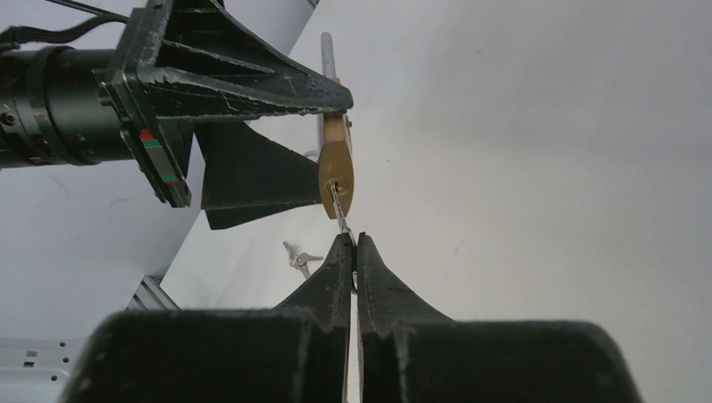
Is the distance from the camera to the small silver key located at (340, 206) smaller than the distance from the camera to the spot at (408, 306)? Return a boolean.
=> False
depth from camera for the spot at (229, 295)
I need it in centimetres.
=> 56.6 centimetres.
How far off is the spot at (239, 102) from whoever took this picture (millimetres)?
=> 145 millimetres.
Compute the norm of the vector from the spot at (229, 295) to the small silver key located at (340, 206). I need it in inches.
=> 17.9 inches.
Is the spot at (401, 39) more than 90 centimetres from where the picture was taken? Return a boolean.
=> False
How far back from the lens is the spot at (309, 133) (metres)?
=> 0.623 metres.
